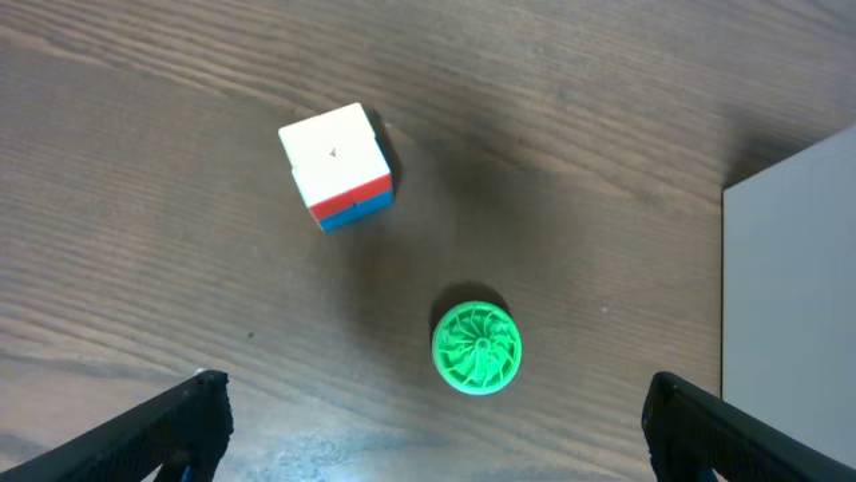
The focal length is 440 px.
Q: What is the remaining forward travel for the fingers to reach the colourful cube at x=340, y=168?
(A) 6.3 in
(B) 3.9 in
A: (A)
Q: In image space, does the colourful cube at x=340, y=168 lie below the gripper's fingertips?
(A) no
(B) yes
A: (A)
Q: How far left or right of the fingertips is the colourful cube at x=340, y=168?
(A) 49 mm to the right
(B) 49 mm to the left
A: (B)
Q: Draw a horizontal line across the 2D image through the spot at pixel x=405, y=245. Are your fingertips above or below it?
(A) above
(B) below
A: (B)
